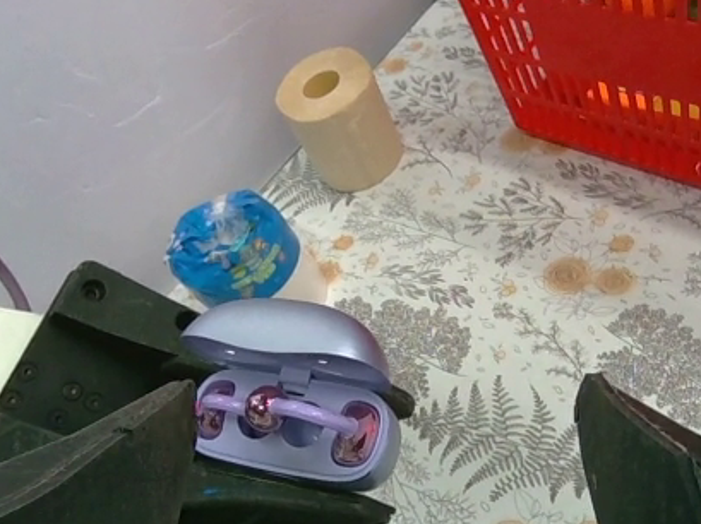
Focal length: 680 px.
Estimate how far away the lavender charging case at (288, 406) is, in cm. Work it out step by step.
Actual span ~ 4.8 cm
Edges: (279, 473), (303, 302)
Span in the image = sqrt((303 - 279)**2 + (473 - 302)**2) = 173 px
Depth = focal length * actual span / span in the image = 680 * 4.8 / 173 = 18.9 cm
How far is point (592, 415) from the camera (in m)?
0.142
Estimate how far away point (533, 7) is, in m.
0.518
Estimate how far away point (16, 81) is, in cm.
59.8
